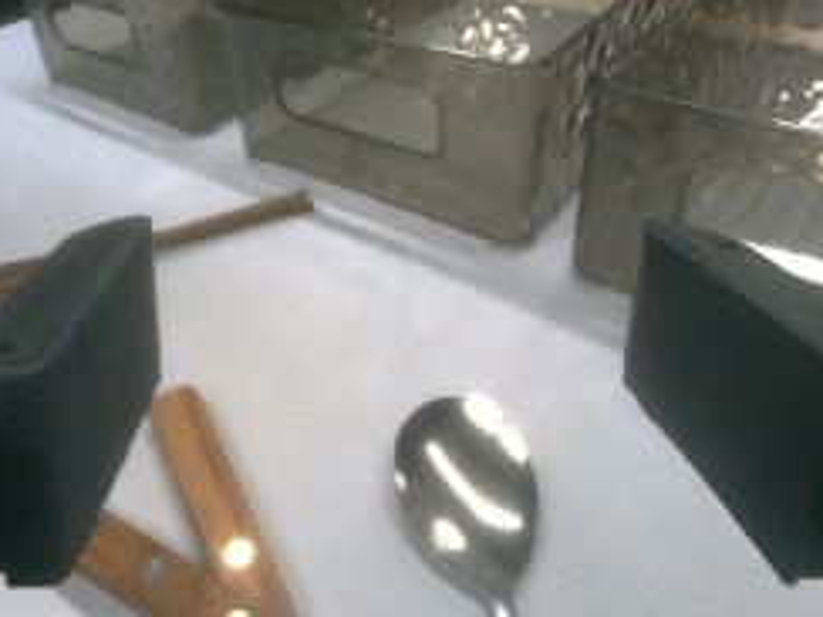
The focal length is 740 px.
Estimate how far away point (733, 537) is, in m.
0.18
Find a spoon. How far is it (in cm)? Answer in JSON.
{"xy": [463, 460], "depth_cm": 19.4}
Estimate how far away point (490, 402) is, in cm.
22.3
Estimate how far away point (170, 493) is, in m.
0.21
